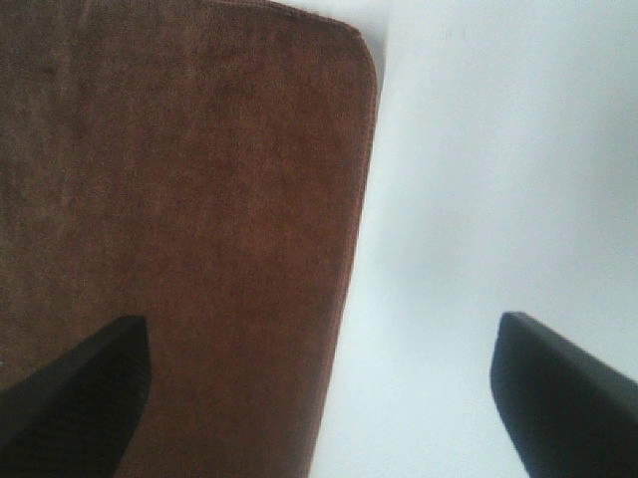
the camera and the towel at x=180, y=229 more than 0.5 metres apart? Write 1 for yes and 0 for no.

0

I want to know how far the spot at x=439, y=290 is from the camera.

Around 0.240 metres

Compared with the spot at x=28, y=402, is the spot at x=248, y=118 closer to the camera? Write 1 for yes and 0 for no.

0

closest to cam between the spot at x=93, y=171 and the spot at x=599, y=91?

The spot at x=599, y=91

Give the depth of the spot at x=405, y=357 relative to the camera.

Around 0.246 metres

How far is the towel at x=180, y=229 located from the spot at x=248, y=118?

Around 0.070 metres

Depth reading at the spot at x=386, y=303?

Around 0.247 metres

